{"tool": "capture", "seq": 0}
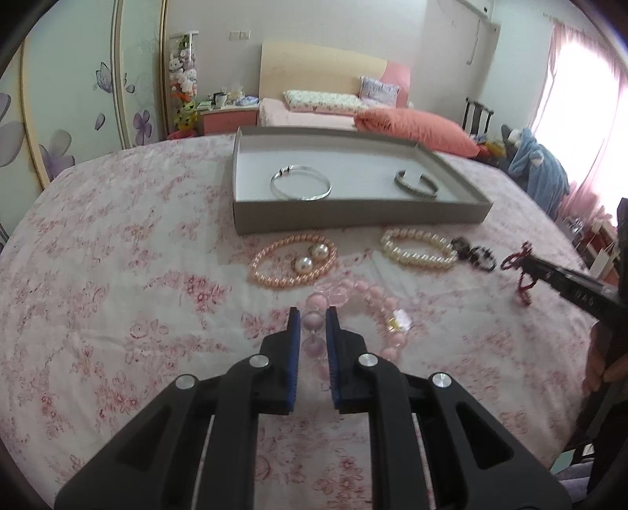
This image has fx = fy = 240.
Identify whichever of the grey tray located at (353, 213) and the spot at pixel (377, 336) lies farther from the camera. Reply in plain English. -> Comparing the spot at pixel (377, 336) and the grey tray located at (353, 213), the more distant object is the grey tray located at (353, 213).
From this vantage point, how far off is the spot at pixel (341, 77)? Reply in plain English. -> Looking through the camera, the spot at pixel (341, 77) is about 180.1cm away.
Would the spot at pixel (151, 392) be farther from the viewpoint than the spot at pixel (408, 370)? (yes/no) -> No
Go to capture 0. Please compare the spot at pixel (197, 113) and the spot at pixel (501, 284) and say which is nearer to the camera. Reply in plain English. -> Of the spot at pixel (197, 113) and the spot at pixel (501, 284), the shallower in depth is the spot at pixel (501, 284).
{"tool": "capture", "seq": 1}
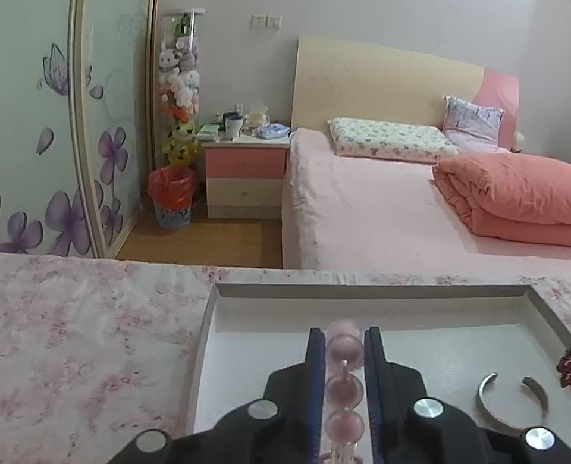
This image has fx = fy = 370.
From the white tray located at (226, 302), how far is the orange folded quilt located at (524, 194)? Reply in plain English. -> The estimated distance from the orange folded quilt located at (524, 194) to the white tray located at (226, 302) is 115.2cm.
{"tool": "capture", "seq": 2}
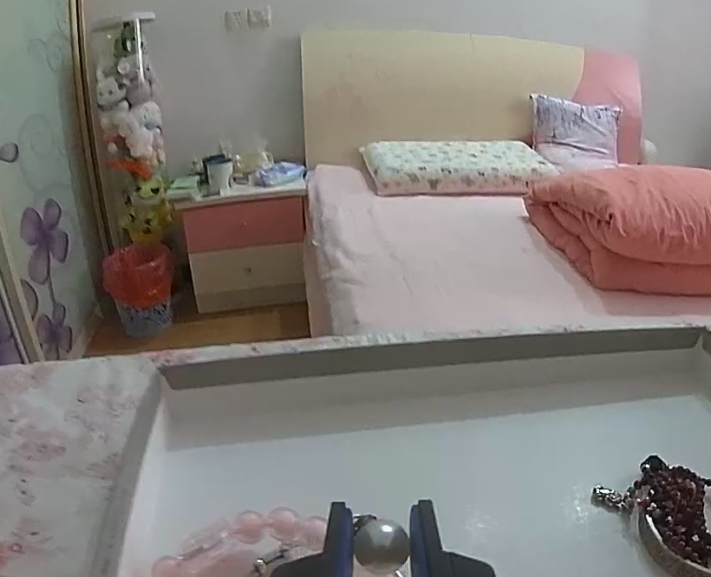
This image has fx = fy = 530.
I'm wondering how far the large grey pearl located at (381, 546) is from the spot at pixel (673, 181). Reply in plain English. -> distance from the spot at pixel (673, 181) to the large grey pearl located at (381, 546) is roughly 137.8cm
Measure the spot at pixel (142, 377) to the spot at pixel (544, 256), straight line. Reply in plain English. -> A straight line from the spot at pixel (142, 377) to the spot at pixel (544, 256) would be 119.1cm long.
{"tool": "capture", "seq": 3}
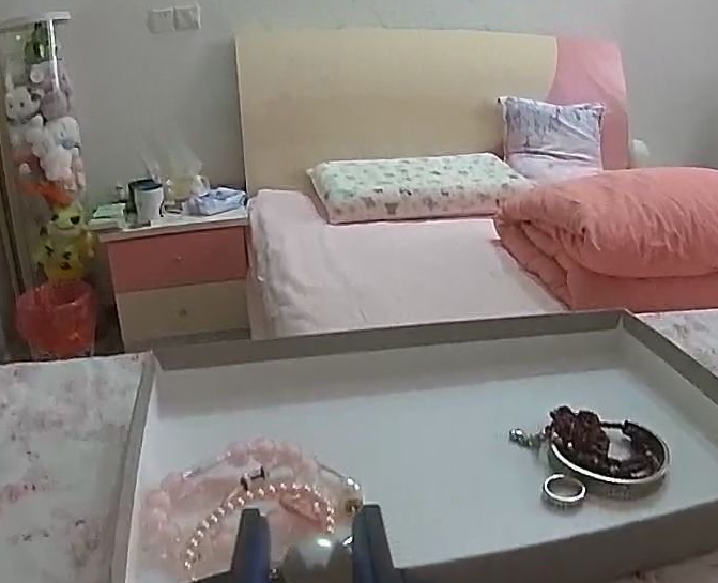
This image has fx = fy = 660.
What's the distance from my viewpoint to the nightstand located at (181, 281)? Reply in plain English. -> The distance from the camera to the nightstand located at (181, 281) is 206.4cm.
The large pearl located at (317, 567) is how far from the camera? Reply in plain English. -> Judging by eye, the large pearl located at (317, 567) is 11.1cm from the camera.
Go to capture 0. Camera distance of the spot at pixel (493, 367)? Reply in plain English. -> The scene depth at the spot at pixel (493, 367) is 14.2cm.
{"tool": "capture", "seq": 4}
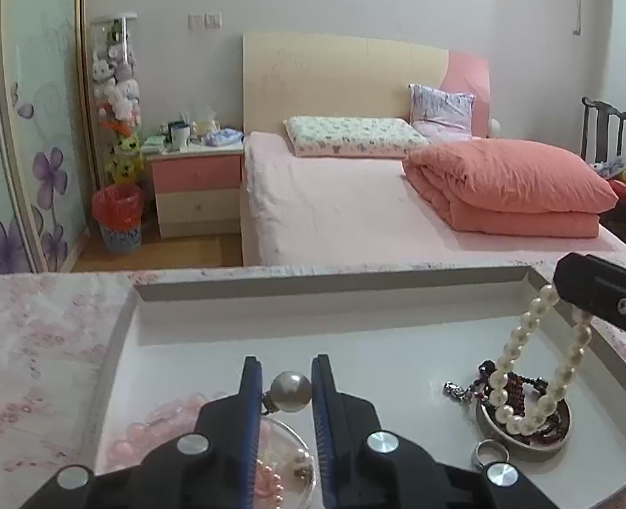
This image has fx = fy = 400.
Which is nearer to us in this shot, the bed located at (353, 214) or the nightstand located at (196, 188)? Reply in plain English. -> Between the bed located at (353, 214) and the nightstand located at (196, 188), the one closer to the camera is the bed.
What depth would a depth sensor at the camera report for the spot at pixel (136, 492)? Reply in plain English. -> The depth of the spot at pixel (136, 492) is 5.6cm.
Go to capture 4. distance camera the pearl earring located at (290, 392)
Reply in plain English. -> The range from the camera to the pearl earring located at (290, 392) is 11.0cm.
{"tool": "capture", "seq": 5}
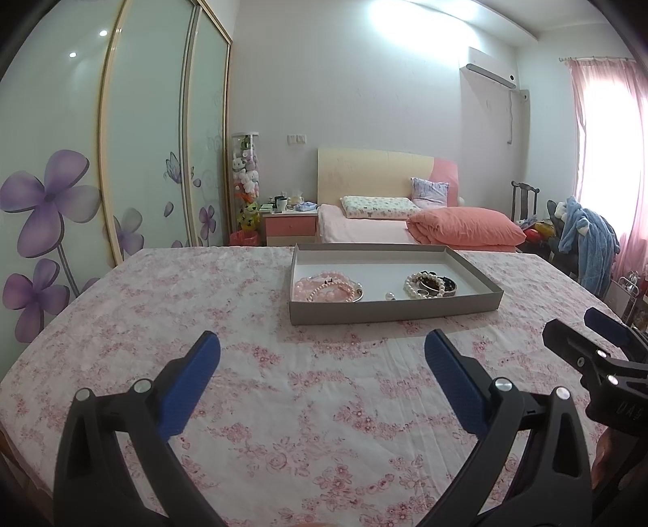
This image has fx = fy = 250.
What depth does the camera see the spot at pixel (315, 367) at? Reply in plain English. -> The distance between the lens and the spot at pixel (315, 367) is 24.9cm.
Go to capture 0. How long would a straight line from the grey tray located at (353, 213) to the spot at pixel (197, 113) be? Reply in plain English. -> The 3D distance between the grey tray located at (353, 213) and the spot at pixel (197, 113) comes to 204.9cm.
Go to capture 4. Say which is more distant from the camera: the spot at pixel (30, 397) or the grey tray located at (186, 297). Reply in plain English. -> Comparing how far the spot at pixel (30, 397) and the grey tray located at (186, 297) are from the camera, the farther is the grey tray located at (186, 297).
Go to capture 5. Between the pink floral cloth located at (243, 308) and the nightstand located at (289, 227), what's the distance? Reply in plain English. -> From the pink floral cloth located at (243, 308) to the nightstand located at (289, 227) it is 186.6cm.
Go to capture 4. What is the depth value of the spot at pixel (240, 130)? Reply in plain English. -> The distance between the camera and the spot at pixel (240, 130) comes out to 211.9cm.
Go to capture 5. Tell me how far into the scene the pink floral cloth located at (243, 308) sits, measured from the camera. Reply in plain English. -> In camera coordinates, the pink floral cloth located at (243, 308) has a depth of 34.2cm.
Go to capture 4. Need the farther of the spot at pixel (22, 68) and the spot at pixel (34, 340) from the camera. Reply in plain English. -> Comparing how far the spot at pixel (22, 68) and the spot at pixel (34, 340) are from the camera, the farther is the spot at pixel (22, 68).
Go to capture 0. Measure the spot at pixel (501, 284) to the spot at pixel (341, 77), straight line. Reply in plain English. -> Measured in 3D, the distance from the spot at pixel (501, 284) to the spot at pixel (341, 77) is 233.4cm.
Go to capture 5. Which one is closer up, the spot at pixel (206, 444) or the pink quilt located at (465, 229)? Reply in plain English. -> Between the spot at pixel (206, 444) and the pink quilt located at (465, 229), the lens is nearest to the spot at pixel (206, 444).
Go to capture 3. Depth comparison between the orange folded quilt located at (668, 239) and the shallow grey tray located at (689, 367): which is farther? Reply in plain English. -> Of the orange folded quilt located at (668, 239) and the shallow grey tray located at (689, 367), the camera is farther from the orange folded quilt.
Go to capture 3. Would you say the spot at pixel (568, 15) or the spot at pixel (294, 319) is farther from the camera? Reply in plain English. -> Between the spot at pixel (568, 15) and the spot at pixel (294, 319), the more distant from the lens is the spot at pixel (568, 15).
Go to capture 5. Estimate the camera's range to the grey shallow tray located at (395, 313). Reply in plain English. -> The estimated depth of the grey shallow tray located at (395, 313) from the camera is 31.3cm.
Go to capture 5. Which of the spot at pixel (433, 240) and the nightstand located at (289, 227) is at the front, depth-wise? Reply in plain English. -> Depth-wise, of the spot at pixel (433, 240) and the nightstand located at (289, 227), the nearer is the spot at pixel (433, 240).
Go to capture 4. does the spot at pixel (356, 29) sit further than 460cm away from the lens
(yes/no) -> No
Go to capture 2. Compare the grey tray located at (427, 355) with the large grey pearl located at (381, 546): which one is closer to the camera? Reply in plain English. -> For the grey tray located at (427, 355) versus the large grey pearl located at (381, 546), closer to the camera is the large grey pearl.
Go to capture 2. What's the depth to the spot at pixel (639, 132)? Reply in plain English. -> The scene depth at the spot at pixel (639, 132) is 218.5cm.
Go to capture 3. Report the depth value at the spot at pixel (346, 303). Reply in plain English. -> The spot at pixel (346, 303) sits 139.6cm from the camera.
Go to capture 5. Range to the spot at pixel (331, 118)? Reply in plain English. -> The distance from the camera to the spot at pixel (331, 118) is 211.2cm.
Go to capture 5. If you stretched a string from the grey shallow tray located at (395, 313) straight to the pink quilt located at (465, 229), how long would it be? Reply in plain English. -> The real-world distance between the grey shallow tray located at (395, 313) and the pink quilt located at (465, 229) is approximately 122.8cm.
